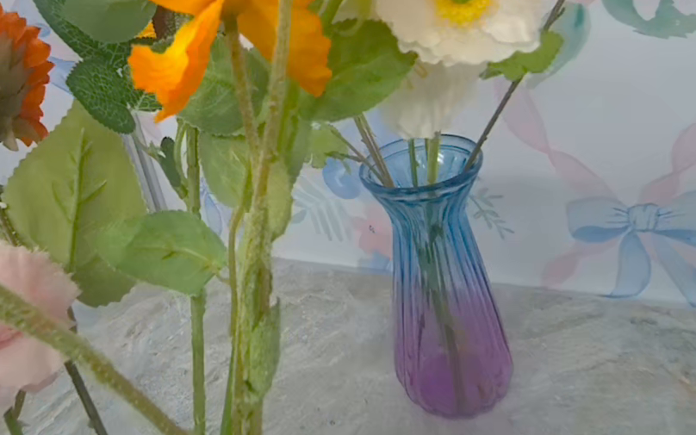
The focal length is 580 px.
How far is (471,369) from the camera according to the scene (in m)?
0.538

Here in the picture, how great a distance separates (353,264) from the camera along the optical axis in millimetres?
816

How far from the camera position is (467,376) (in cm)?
54.0

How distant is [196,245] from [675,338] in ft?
1.714

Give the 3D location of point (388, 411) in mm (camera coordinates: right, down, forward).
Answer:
(32, 165, 573)

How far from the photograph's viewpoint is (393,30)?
0.603 ft

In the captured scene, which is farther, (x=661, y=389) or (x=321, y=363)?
(x=321, y=363)

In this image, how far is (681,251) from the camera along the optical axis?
0.627 m

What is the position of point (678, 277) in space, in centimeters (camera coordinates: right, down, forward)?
(32.8, 5.2, 63.9)

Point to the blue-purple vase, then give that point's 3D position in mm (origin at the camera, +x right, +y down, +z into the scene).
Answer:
(441, 279), at (74, 46, 513)

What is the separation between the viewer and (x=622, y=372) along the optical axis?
0.566 m

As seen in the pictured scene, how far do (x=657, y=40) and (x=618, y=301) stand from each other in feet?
0.815

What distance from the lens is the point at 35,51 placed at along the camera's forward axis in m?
0.270

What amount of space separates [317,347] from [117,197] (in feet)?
1.385

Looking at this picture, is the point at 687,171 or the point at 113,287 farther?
the point at 687,171

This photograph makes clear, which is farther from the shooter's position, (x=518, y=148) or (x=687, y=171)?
(x=518, y=148)

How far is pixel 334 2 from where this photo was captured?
0.188 m

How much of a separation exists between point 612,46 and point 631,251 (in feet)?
0.673
